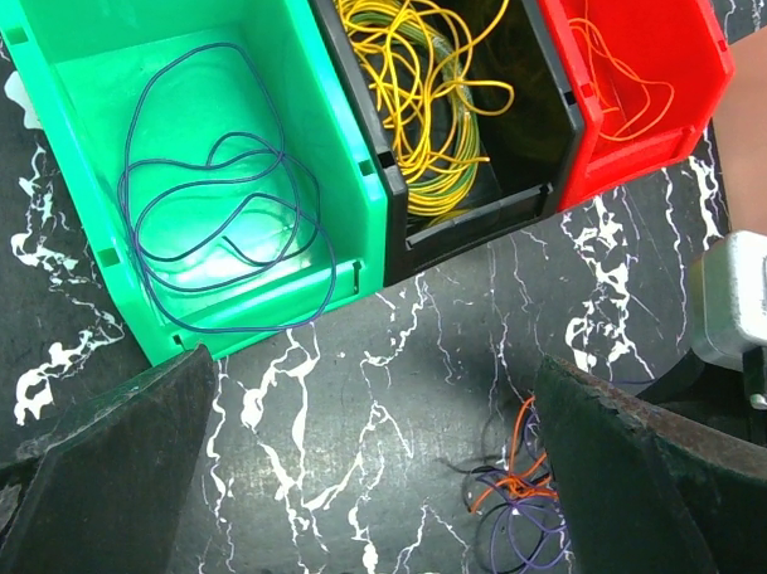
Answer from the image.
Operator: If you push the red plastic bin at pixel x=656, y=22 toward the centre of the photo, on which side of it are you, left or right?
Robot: right
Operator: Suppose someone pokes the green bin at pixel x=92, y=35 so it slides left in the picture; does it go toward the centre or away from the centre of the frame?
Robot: away from the centre
